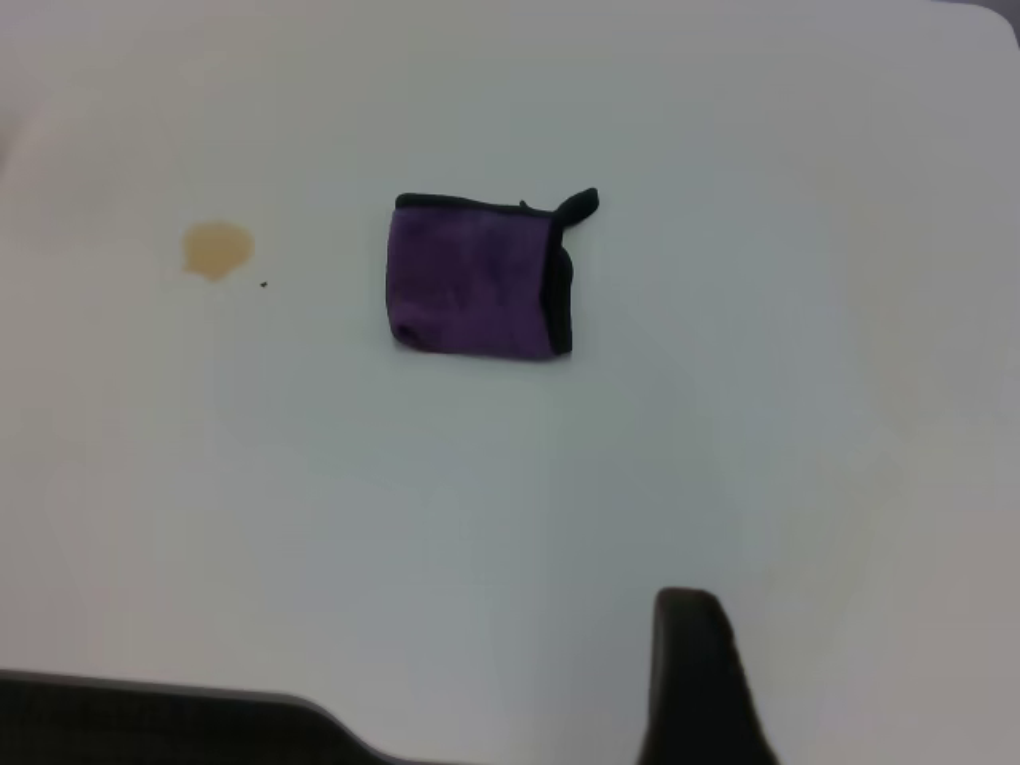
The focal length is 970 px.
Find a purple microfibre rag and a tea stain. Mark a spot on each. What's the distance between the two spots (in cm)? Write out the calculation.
Purple microfibre rag: at (480, 274), depth ≈ 57.3 cm
Tea stain: at (217, 246), depth ≈ 60.5 cm
Offset across the image ≈ 16.5 cm
Depth offset = 60.5 - 57.3 = 3.2 cm
Total distance = √(offset across the image² + depth offset²) = √(16.5² + 3.2²) = 16.8 cm
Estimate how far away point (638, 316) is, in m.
0.585
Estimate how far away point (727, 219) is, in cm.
62.6
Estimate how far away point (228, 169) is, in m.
0.638
